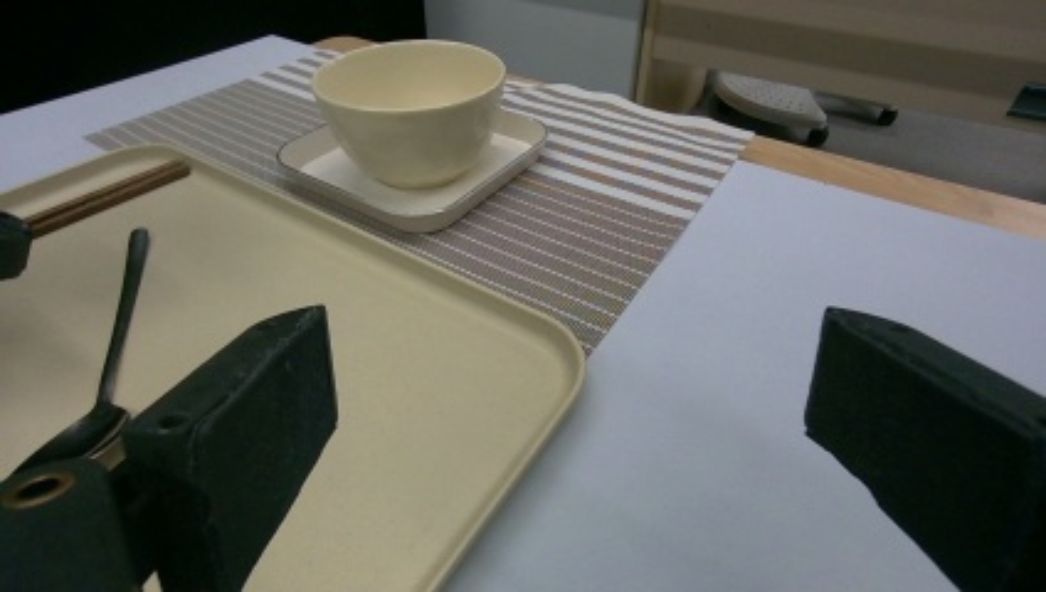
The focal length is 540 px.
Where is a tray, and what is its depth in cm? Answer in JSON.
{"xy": [460, 366], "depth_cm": 24.2}
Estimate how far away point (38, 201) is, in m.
0.345
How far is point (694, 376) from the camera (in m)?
0.242
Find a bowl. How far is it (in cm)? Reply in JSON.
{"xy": [408, 92], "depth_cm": 38.6}
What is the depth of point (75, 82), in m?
0.943
